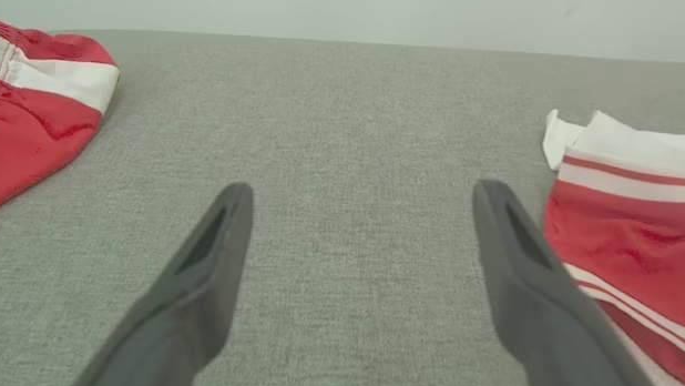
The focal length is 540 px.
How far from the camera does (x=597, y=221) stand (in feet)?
0.819

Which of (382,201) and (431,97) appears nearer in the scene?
(382,201)

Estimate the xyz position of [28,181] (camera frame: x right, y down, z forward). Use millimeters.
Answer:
(-160, -6, 278)

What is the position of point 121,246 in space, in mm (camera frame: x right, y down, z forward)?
(-100, 24, 248)

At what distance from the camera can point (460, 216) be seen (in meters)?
0.265

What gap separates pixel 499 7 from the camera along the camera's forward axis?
0.633 m

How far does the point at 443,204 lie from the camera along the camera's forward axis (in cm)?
27.3

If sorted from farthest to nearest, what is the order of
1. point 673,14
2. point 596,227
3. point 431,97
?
point 673,14 → point 431,97 → point 596,227

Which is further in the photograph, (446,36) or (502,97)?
(446,36)

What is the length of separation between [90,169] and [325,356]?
17.3cm

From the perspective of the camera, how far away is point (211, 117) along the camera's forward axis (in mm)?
339

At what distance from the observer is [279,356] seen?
208mm

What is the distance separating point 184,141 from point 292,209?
0.089 m

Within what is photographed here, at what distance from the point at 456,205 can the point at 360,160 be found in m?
0.061

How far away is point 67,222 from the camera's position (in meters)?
0.261

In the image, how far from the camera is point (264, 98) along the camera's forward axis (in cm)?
36.2

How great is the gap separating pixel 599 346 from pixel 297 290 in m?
0.170

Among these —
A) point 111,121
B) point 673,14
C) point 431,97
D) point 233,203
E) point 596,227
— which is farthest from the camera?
point 673,14

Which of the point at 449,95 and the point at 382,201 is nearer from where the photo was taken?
the point at 382,201

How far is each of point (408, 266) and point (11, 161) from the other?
21.1 cm

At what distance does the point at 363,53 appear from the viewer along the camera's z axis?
44.5 centimetres

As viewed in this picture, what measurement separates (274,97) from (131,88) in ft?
0.337

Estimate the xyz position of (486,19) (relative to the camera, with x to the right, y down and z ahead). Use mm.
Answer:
(174, -210, 641)
